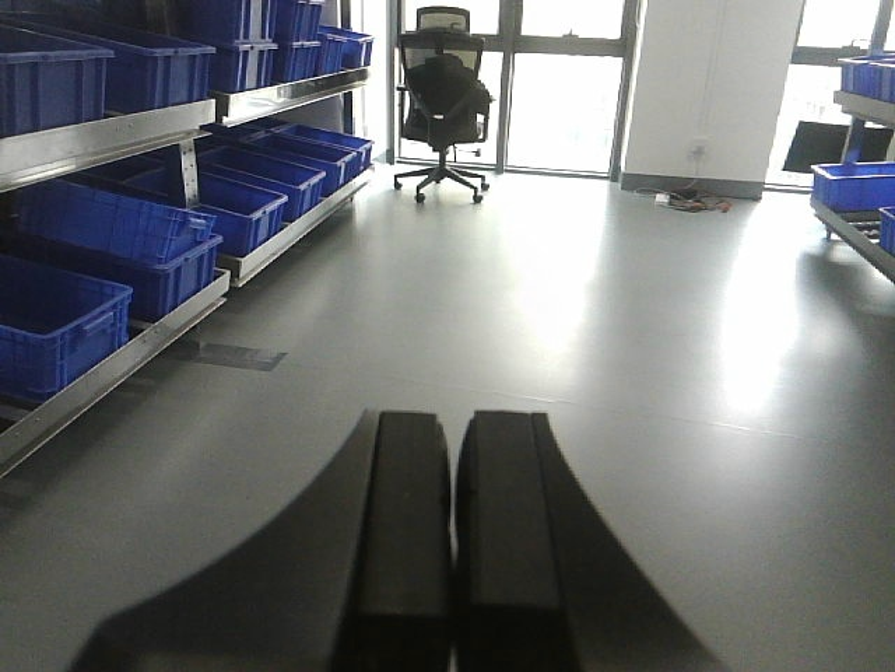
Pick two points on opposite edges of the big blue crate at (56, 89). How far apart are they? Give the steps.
True size ~ 18.9 cm
Opposite edges: (56, 38), (56, 126)
Size in the image = 126 - 38 = 88 px
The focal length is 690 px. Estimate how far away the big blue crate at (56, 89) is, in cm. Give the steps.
Depth = focal length * true size / size in the image = 690 * 18.9 / 88 = 148.2 cm
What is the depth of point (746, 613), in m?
1.28
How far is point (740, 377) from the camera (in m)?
2.19
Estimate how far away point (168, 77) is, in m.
1.81
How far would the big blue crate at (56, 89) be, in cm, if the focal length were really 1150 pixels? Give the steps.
Depth = focal length * true size / size in the image = 1150 * 18.9 / 88 = 247.0 cm
